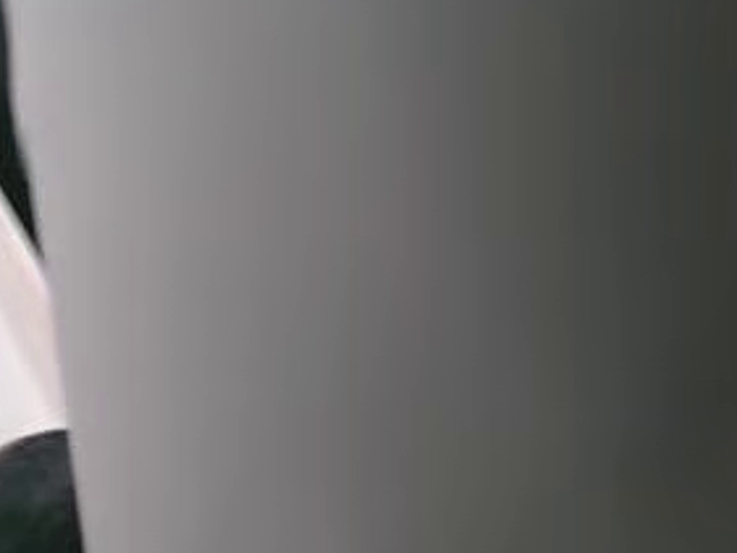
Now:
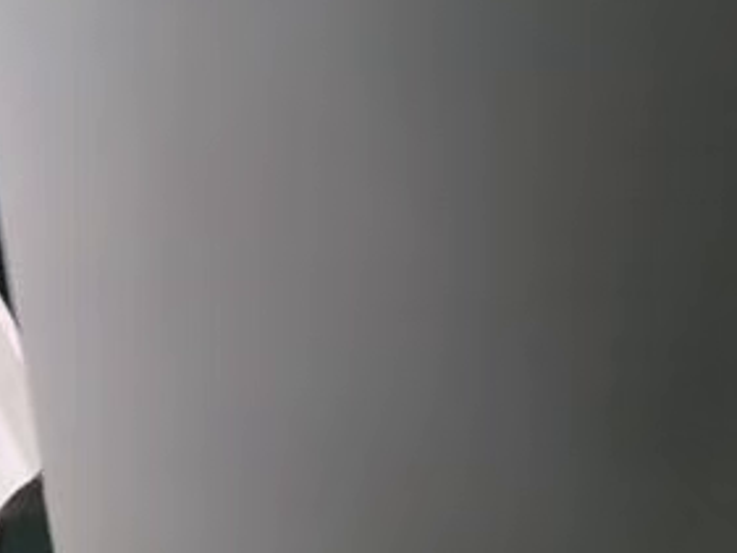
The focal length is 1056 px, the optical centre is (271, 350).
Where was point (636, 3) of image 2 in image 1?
out of view
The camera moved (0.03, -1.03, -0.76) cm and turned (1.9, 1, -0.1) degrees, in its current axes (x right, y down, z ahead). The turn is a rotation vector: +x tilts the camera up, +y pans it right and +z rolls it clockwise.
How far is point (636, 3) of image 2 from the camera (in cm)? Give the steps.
In image 1: out of view, so can't triangulate
Estimated depth ~ 4.3 cm
